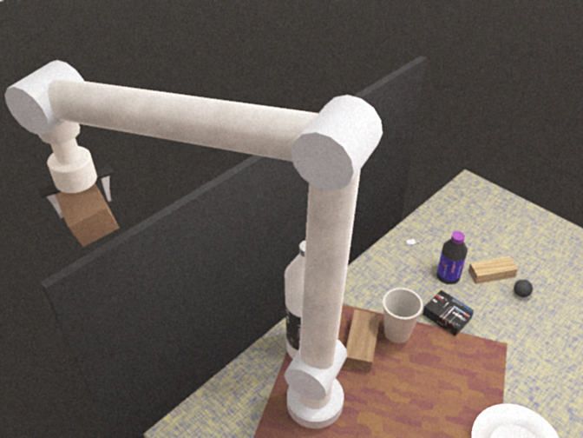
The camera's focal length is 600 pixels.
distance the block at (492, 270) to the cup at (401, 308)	0.3m
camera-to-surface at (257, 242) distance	1.5m
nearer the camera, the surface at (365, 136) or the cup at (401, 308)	the surface at (365, 136)
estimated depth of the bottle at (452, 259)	1.4m
